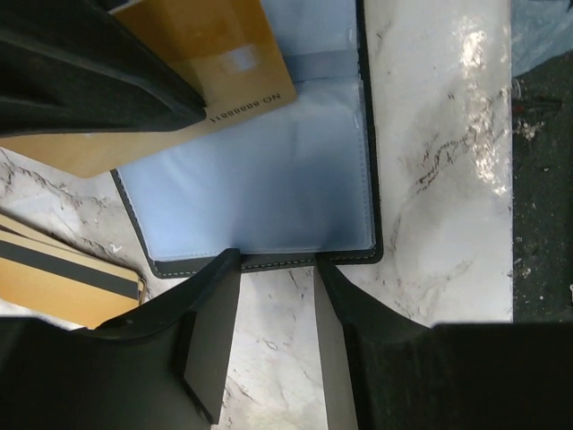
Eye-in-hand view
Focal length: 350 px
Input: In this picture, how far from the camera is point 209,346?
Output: about 3.4 in
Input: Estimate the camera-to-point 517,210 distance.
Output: about 5.7 in
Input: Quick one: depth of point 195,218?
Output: about 5.9 in
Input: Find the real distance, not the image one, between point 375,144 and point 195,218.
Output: about 3.1 in
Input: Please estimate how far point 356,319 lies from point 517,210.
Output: about 4.2 in
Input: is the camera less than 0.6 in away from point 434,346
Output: no
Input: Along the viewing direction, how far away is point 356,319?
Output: about 3.1 in
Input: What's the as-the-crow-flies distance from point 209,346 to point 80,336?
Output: about 2.1 in
